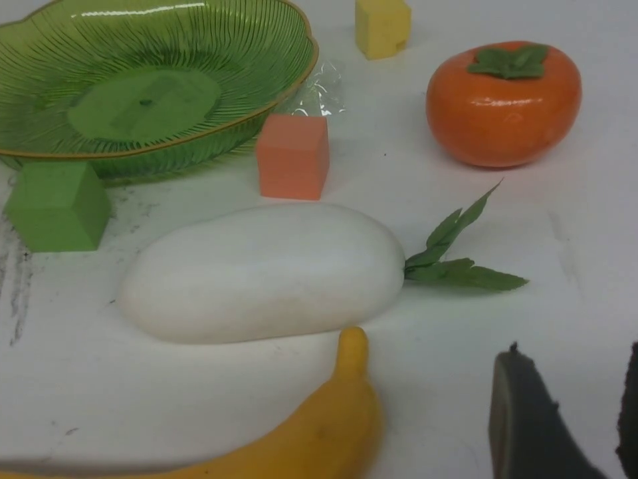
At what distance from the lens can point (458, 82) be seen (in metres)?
0.334

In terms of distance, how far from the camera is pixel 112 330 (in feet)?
0.958

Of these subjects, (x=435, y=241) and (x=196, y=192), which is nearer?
(x=435, y=241)

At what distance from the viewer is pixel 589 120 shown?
0.402 metres

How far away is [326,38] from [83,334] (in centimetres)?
33.0

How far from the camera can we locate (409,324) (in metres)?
0.283

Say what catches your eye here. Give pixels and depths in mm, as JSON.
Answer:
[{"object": "banana", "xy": [305, 432], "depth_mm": 224}]

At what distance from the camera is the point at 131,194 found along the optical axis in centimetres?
36.7

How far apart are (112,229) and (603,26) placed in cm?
42.4

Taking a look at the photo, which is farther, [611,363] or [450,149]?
[450,149]

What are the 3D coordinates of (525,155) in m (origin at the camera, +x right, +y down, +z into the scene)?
(0.119, -0.048, 0.344)

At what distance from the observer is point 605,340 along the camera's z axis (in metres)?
0.270

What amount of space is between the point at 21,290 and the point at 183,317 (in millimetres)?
106

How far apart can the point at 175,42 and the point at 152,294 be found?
0.942 ft

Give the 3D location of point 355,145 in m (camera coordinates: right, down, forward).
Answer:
(0.024, -0.062, 0.395)

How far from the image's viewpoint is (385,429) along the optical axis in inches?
9.65

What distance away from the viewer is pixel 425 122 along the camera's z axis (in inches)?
16.19
